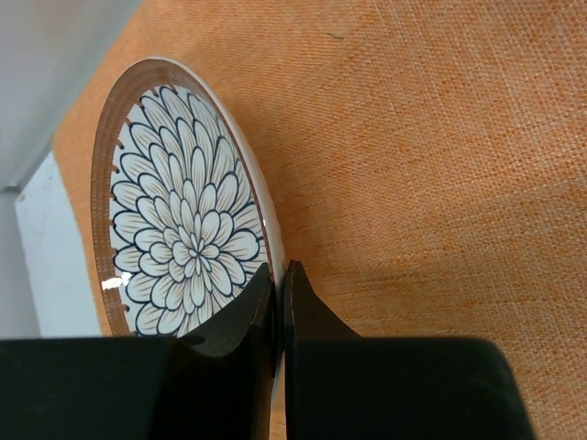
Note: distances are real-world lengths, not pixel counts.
need distance point (538, 247) to point (300, 247)
Answer in a sentence. I get 11.0 cm.
Pick the farther one: point (300, 247) or point (23, 139). Tell me briefly. Point (23, 139), by depth.
Judging from the image, how far is point (449, 368) from point (58, 183)? Tell me briefly. roughly 54.4 cm
